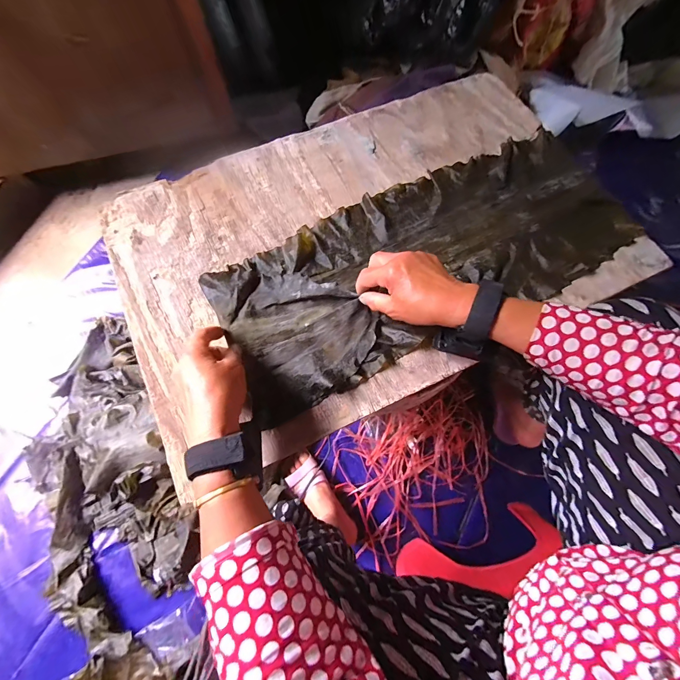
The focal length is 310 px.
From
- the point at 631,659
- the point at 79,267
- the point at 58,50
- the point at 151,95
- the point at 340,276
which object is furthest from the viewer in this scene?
the point at 79,267

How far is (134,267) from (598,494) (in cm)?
64.6

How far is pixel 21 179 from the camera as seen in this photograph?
904mm

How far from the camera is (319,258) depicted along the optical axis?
434mm

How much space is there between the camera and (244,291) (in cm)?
40.6

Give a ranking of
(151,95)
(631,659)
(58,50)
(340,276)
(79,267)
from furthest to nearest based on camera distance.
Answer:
(79,267) > (151,95) > (58,50) > (340,276) > (631,659)

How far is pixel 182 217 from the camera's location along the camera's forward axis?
18.09 inches

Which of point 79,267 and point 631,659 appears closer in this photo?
point 631,659

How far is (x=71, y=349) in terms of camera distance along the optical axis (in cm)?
82.6

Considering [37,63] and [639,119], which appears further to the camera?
[639,119]

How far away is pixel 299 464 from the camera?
2.313 ft

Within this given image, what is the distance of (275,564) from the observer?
0.235 m

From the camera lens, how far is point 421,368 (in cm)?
38.9

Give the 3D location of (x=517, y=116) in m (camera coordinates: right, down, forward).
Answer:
(0.301, -0.380, 0.530)

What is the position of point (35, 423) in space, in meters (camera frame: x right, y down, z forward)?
(-0.756, 0.209, 0.775)

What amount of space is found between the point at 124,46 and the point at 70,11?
3.45 inches

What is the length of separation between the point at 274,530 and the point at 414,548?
525mm

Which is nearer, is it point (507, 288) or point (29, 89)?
point (507, 288)

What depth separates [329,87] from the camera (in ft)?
2.662

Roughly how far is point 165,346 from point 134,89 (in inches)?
29.61

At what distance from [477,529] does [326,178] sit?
2.536 feet

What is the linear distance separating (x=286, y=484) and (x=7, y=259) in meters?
1.075

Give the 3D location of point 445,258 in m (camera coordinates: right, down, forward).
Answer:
(0.148, -0.113, 0.435)
